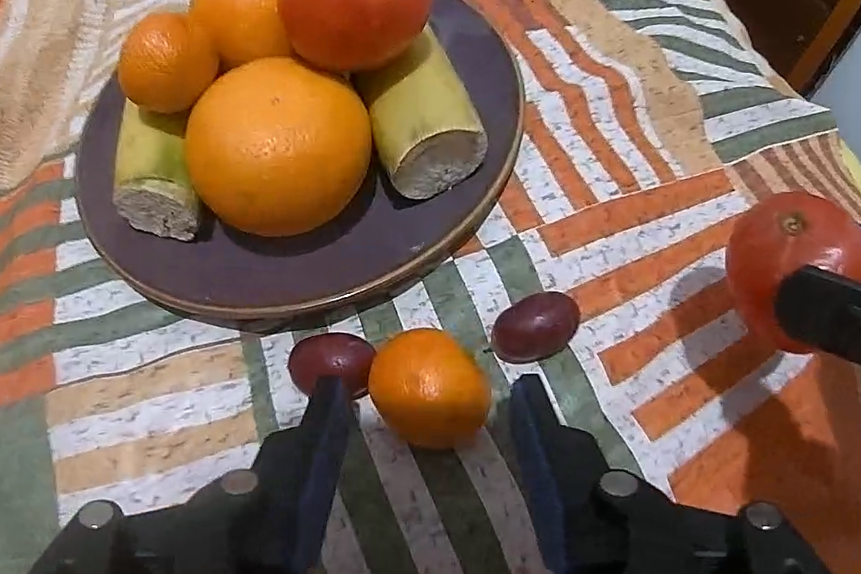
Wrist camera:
> If the robot visits the red tomato near (787,231) first and then the small orange near (428,389), which way does it travel between them, right or left?
a) right
b) left
b
> To guard the small orange near (428,389) against a sideways collision with the red tomato near (787,231), on which side of the small orange near (428,389) should a bumper go, right or left?
a) left
b) right
b
> If the hand sits mid-frame, which side of it, left or right, has more room to spare because of the dark purple plate near (226,275)?
a) left
b) right
b
> If a horizontal line swept down the image from its top edge, which would it touch first, the small orange near (428,389) or the red tomato near (787,231)?
a) the small orange
b) the red tomato
b
